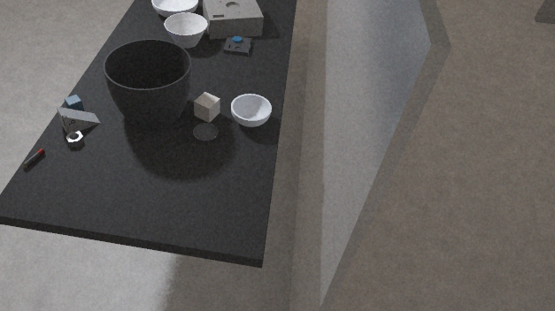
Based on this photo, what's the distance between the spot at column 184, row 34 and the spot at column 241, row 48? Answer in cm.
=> About 17 centimetres
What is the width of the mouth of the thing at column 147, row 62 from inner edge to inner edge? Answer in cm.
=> About 19 centimetres
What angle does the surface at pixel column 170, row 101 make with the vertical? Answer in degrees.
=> About 5°
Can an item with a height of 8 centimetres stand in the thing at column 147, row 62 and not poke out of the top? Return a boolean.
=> True
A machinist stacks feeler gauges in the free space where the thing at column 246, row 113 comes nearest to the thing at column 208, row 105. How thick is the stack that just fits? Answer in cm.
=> About 3 centimetres
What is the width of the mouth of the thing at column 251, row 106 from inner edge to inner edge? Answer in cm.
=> About 9 centimetres
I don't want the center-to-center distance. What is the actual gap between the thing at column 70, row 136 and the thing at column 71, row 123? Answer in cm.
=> About 1 centimetre
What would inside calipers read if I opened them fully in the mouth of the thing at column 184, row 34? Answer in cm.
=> About 12 centimetres
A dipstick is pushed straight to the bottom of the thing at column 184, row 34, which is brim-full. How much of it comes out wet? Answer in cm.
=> About 6 centimetres
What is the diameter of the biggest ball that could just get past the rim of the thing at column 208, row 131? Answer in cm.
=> About 6 centimetres
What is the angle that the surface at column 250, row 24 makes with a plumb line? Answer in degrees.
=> About 0°
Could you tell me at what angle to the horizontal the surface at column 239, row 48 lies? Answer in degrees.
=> About 4°
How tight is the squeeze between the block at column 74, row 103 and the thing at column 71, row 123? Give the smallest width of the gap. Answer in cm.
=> About 2 centimetres
